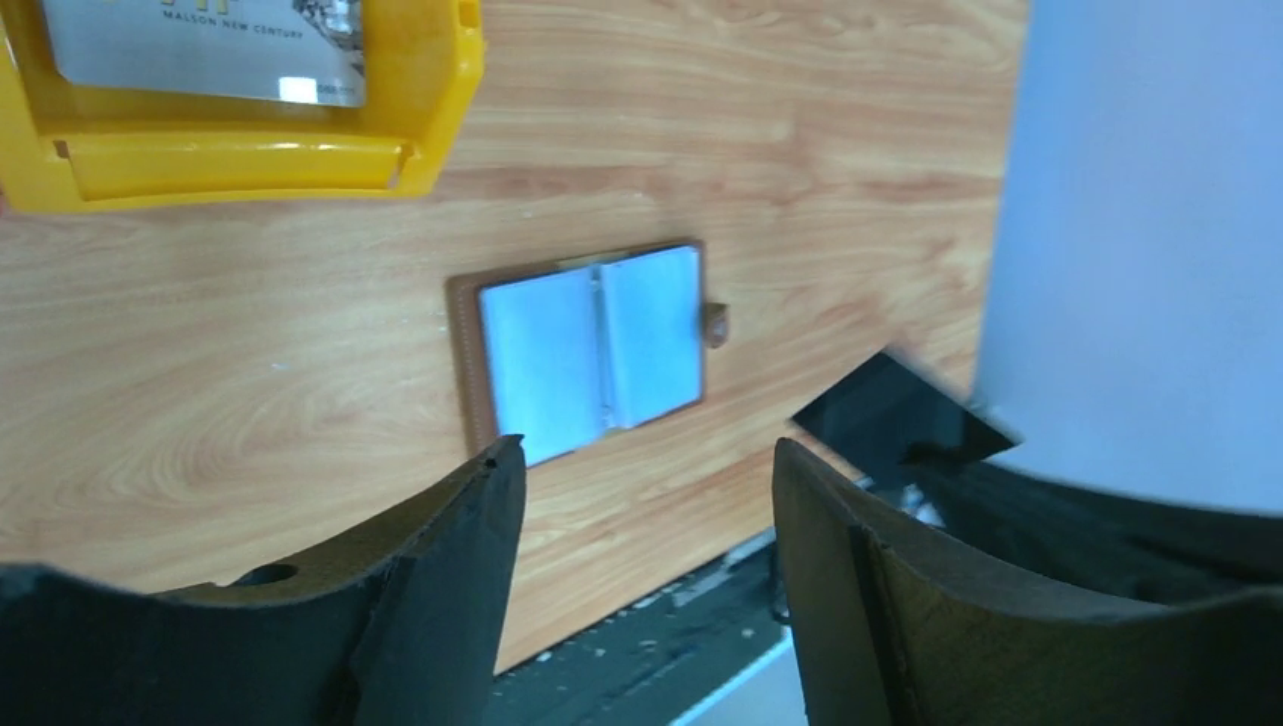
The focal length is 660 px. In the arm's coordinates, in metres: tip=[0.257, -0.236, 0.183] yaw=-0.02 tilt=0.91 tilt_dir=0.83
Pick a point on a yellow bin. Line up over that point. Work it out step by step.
Yellow bin: pixel (105, 147)
Going straight down, the gripper lands at: (378, 328)
Offset right in the picture ~ -0.082 m
Offset up in the picture ~ 0.066 m
Picture right, in the arm's axes = (cos(yaw), sin(yaw)) = (cos(-0.02), sin(-0.02)) = (1.000, -0.020)
Picture up, in the arm's axes = (-sin(yaw), cos(yaw)) = (0.020, 1.000)
Move = offset right * picture right + offset up * picture up = -0.082 * (1.000, -0.020) + 0.066 * (0.020, 1.000) = (-0.081, 0.068) m
Goal = tip + move = (0.257, -0.236) + (-0.081, 0.068) = (0.176, -0.168) m
Length of the move = sqrt((-0.081)**2 + 0.068**2) = 0.106 m
Lined up before the move (within 0.02 m)? 0.106 >= 0.02, so no
